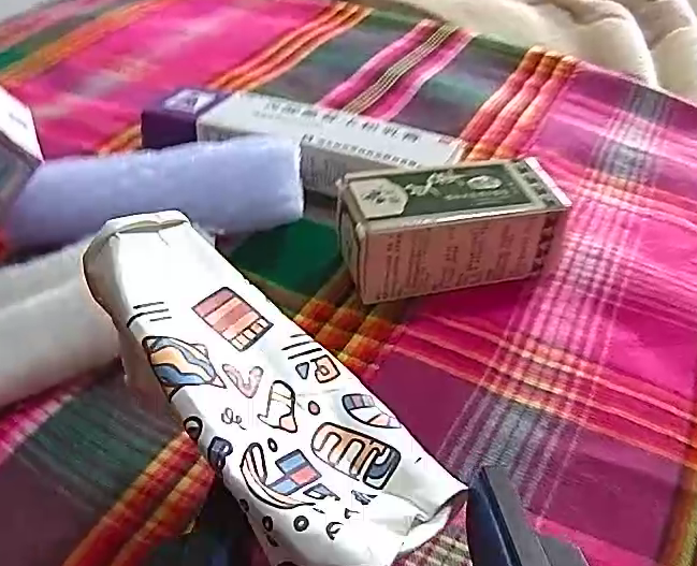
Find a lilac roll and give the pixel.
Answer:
(167, 197)

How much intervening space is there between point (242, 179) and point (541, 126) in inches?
6.68

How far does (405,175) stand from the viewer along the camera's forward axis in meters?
0.213

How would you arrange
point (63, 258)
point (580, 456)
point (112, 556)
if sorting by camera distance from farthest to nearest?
point (63, 258), point (580, 456), point (112, 556)

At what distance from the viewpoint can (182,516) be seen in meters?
0.153

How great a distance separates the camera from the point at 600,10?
63.4 cm

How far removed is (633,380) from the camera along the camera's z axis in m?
0.192

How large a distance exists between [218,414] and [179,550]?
0.022 metres

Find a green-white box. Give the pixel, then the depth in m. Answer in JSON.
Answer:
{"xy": [446, 229], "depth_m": 0.199}

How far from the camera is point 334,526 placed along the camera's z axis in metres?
0.089

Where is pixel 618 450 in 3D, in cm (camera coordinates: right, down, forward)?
(7.6, 4.6, 17.1)

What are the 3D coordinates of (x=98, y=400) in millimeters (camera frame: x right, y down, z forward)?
(-73, 33, 181)

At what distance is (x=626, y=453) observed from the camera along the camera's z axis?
17.1 centimetres

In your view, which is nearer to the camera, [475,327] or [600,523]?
[600,523]

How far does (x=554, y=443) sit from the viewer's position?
174 mm

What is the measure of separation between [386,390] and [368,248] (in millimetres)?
42

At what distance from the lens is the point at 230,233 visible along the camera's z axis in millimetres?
240

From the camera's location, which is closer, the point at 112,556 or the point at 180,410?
the point at 180,410

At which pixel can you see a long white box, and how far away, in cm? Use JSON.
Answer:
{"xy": [328, 127], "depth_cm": 26.2}

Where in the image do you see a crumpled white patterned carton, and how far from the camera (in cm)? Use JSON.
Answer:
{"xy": [263, 406], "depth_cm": 10.4}

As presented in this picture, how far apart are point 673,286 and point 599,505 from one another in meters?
0.104
